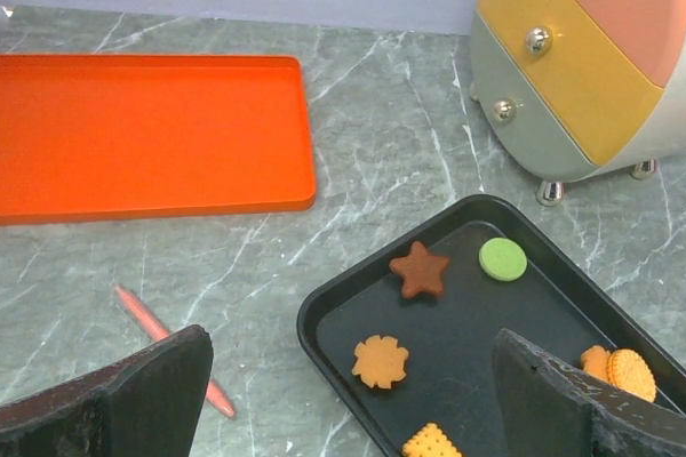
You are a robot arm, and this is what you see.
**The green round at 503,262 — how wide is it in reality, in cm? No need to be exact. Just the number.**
4

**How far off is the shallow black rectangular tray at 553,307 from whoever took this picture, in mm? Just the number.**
444

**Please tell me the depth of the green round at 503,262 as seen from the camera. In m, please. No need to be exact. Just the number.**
0.45

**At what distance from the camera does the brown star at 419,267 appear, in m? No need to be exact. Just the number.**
0.43

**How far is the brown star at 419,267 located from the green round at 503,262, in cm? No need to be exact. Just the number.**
8

